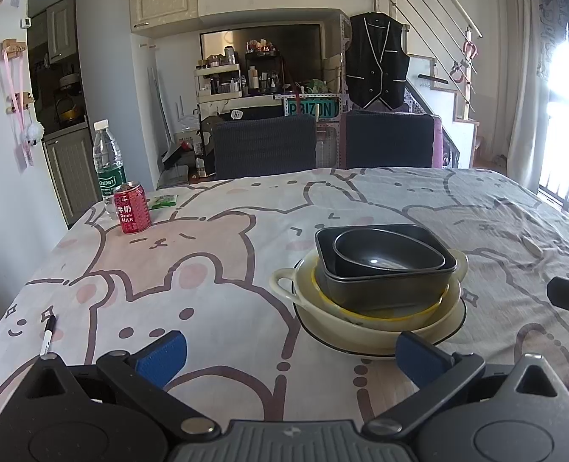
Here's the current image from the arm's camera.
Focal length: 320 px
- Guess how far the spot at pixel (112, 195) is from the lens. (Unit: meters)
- Depth: 0.637 meters.
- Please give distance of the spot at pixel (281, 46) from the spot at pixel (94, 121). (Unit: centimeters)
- They're about 158.7 centimeters apart.
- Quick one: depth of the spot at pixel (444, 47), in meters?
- Roughly 1.941 meters from the viewpoint.
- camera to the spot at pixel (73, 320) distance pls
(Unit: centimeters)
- It's roughly 37.1 centimeters from the lens.
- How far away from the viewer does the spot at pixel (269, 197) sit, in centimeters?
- 69.7 centimeters, roughly.
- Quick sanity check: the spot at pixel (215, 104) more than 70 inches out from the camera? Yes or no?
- Yes.
